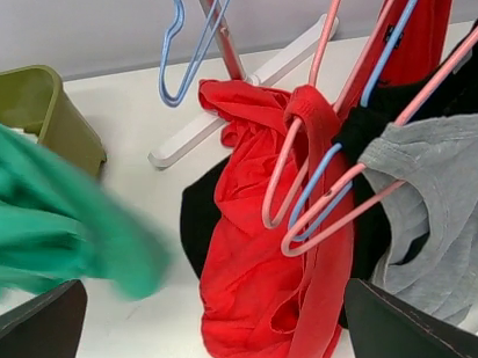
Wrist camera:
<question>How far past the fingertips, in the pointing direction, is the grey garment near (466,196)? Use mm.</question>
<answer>148</answer>
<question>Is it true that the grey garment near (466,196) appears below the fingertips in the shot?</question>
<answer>no</answer>
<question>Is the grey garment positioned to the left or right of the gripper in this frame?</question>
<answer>right</answer>
